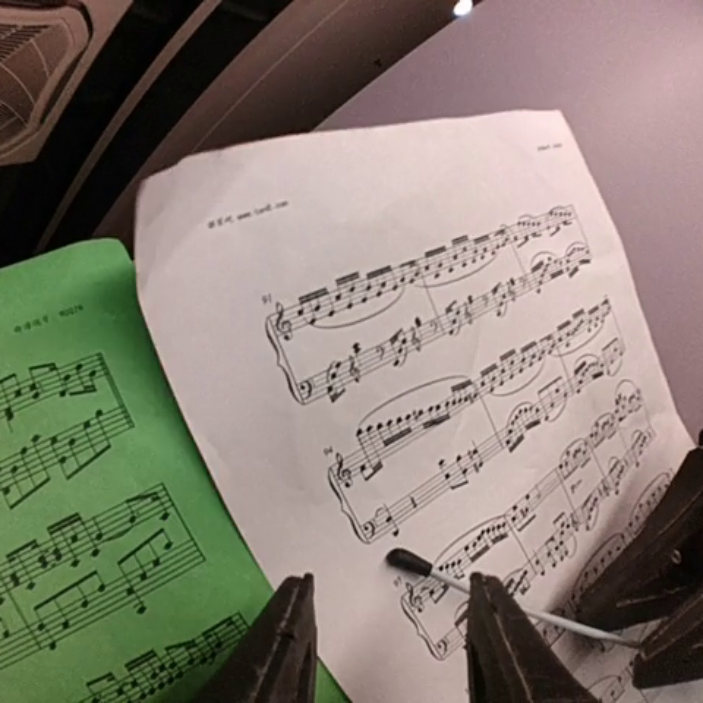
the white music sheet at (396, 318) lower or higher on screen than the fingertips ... higher
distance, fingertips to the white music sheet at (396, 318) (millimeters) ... 93
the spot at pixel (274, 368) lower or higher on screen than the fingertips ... higher
